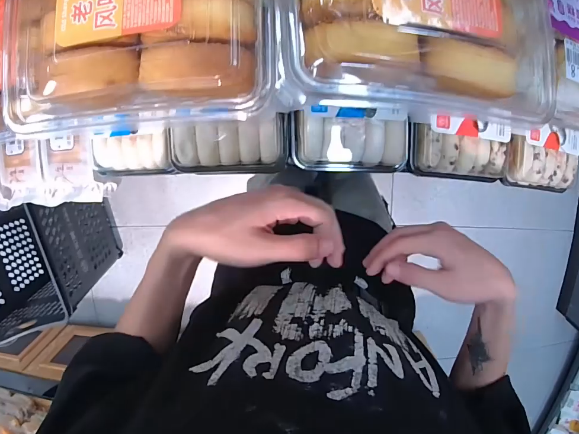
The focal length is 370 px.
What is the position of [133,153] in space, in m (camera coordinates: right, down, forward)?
(-0.239, -0.103, 0.526)

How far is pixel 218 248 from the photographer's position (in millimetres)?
265

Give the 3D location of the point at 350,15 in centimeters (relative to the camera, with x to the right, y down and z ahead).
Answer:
(3.2, -9.5, 15.3)

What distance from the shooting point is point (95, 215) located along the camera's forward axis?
110.2cm

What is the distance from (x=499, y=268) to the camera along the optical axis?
29.7 cm

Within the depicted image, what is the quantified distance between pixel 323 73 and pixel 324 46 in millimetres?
14

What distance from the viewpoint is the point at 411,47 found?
0.15 metres

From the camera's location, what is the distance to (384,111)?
1.402 feet

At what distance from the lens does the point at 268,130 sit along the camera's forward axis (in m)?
0.45

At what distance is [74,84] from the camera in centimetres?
15.5

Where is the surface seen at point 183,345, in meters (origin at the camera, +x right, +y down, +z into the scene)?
(-0.089, 0.109, 0.287)

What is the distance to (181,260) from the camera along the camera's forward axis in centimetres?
28.6

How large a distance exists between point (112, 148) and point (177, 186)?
67.6 cm

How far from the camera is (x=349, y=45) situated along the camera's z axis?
15.6cm

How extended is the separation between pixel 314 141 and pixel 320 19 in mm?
292
